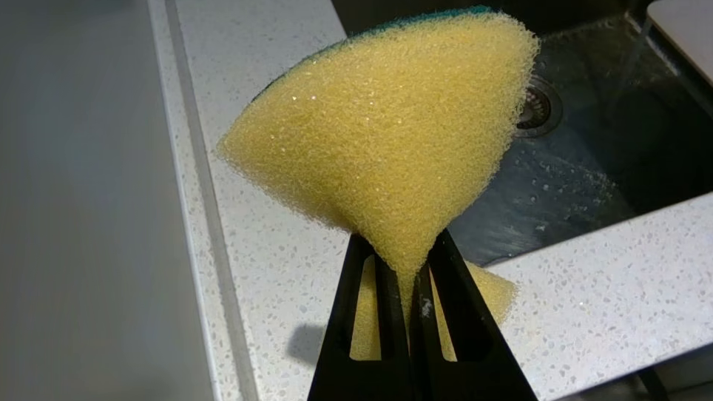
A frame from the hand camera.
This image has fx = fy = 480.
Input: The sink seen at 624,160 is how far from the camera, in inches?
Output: About 25.2 in.
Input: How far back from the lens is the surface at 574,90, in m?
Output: About 0.706 m.
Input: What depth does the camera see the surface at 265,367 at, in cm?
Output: I'd say 31.9 cm.
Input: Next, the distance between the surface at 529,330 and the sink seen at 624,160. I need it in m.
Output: Best guess: 0.425 m.
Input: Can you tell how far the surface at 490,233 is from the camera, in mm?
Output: Around 595 mm.
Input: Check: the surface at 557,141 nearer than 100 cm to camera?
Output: Yes
